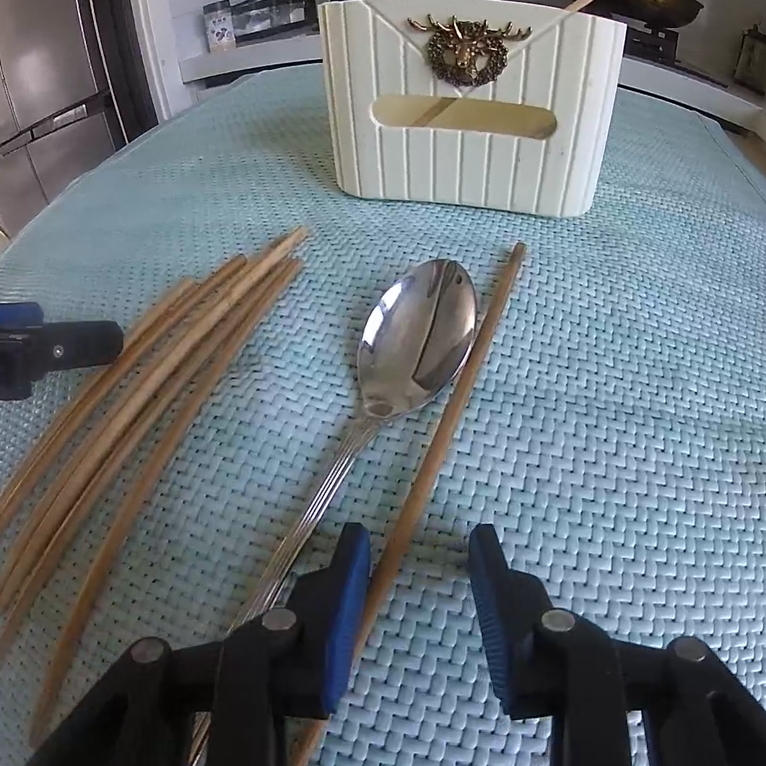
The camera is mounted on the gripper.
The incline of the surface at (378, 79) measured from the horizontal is 89°.
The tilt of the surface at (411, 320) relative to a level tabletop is 20°.
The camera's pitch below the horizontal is 51°.
